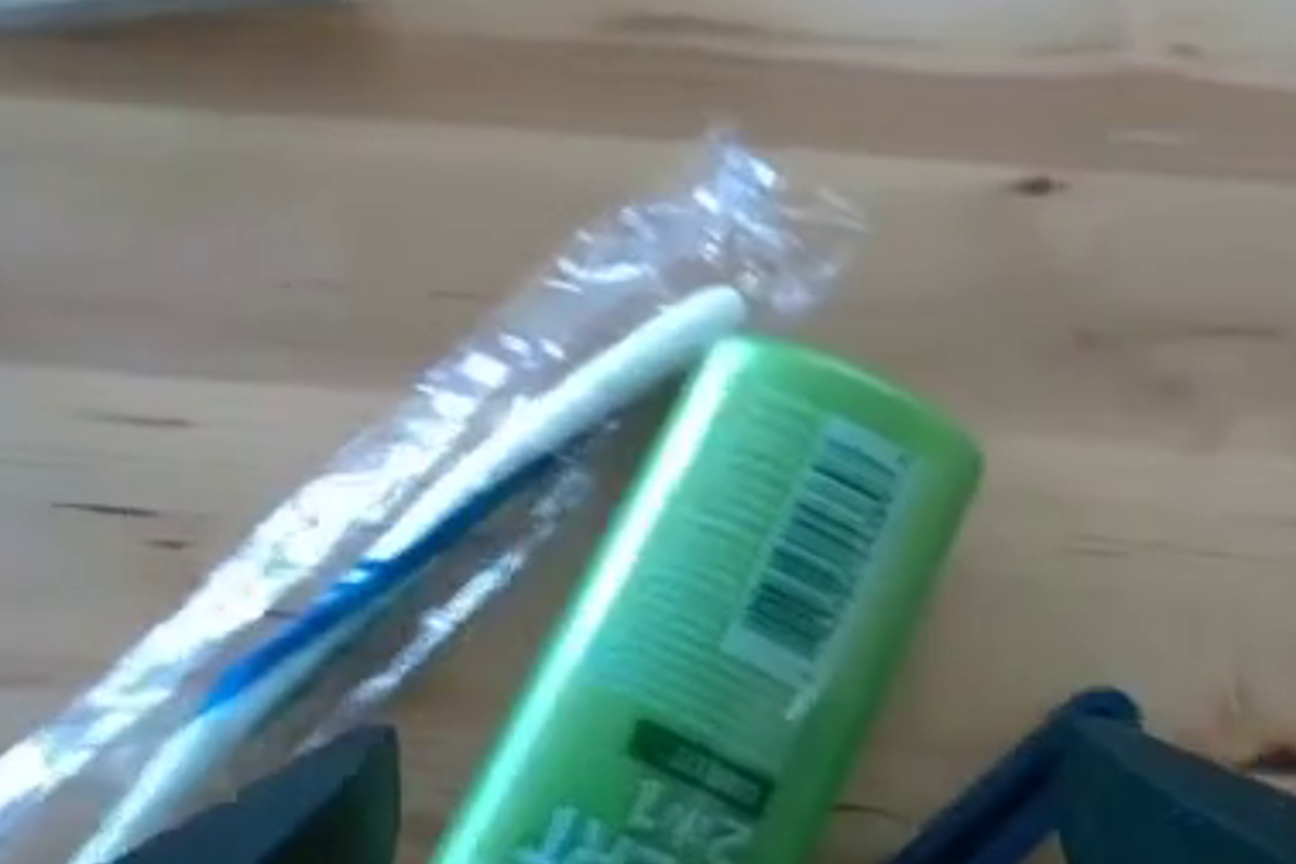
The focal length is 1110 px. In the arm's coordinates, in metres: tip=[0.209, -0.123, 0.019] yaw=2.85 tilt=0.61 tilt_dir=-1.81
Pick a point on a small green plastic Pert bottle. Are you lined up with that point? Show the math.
Small green plastic Pert bottle: pixel (632, 838)
Going straight down, the gripper lands at: (743, 769)
Gap right in the picture ~ -0.011 m
Gap up in the picture ~ -0.008 m
Picture right, in the arm's axes = (cos(yaw), sin(yaw)) = (cos(2.85), sin(2.85)) = (-0.958, 0.287)
Picture up, in the arm's axes = (-sin(yaw), cos(yaw)) = (-0.287, -0.958)
Move = gap right * picture right + gap up * picture up = -0.011 * (-0.958, 0.287) + (-0.008) * (-0.287, -0.958) = (0.013, 0.005) m
Goal = tip + move = (0.209, -0.123) + (0.013, 0.005) = (0.222, -0.118) m
Length of the move = sqrt(0.013**2 + 0.005**2) = 0.014 m
Lined up (within 0.02 m)? 0.014 < 0.02, so yes
